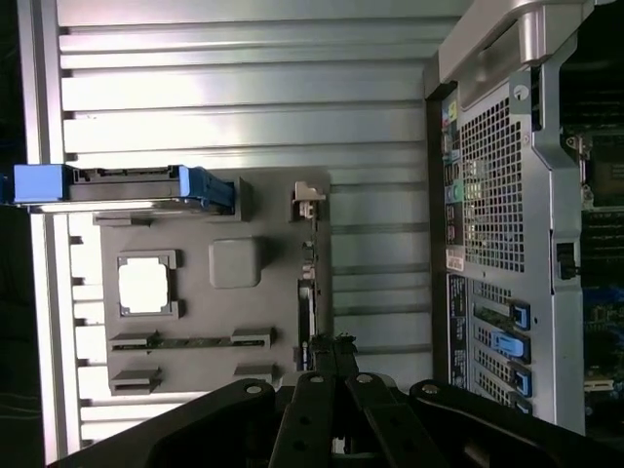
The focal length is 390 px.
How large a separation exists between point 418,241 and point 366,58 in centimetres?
18.2

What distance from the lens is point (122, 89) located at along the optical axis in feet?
1.20

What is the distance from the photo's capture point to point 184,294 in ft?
1.20

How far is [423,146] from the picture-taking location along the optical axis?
0.37 metres

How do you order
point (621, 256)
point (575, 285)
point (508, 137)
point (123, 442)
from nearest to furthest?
point (123, 442), point (575, 285), point (508, 137), point (621, 256)

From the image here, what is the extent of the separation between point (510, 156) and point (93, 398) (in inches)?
16.63

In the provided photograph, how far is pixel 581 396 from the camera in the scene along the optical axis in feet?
0.68

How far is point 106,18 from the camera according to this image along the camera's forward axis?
364mm

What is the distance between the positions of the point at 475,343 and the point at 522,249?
14.4 cm

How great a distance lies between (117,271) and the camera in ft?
1.18

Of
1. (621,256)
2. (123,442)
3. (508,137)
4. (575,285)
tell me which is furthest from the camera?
(621,256)

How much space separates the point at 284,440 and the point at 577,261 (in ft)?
0.66

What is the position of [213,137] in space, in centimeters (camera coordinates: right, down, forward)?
(-9.4, -9.7, 36.7)

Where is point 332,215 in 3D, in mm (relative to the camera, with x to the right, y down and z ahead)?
(21, -22, 371)

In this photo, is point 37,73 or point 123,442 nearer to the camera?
point 123,442

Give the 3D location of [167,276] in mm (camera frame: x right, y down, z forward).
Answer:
(-131, 34, 350)

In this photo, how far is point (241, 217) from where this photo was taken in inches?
12.88

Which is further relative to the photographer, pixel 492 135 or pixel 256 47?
pixel 256 47

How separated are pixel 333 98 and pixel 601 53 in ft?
0.76

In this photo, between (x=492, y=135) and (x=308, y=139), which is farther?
(x=308, y=139)

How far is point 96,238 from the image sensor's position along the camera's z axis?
0.37 m

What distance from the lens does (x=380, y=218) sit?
1.214 ft

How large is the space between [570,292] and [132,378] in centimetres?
34.7
